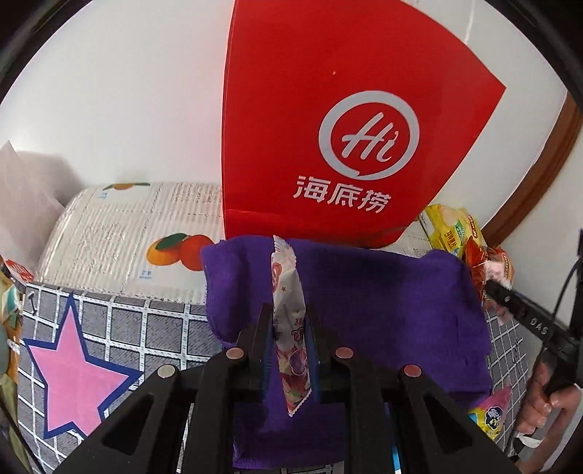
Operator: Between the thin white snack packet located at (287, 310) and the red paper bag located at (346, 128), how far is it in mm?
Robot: About 131 millimetres
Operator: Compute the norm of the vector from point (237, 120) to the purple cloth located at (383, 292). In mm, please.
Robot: About 234 millimetres
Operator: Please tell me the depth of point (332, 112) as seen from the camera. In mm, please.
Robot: About 130 millimetres
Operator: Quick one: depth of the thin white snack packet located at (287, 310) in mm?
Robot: About 115 millimetres
